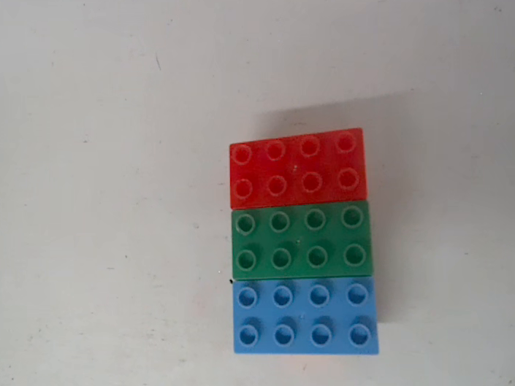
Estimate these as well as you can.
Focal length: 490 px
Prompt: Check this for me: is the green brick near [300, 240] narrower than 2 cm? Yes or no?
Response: no

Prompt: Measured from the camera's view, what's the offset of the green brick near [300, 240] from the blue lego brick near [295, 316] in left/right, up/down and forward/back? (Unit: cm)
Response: right by 0.3 cm, up by 3.2 cm, forward by 0.5 cm

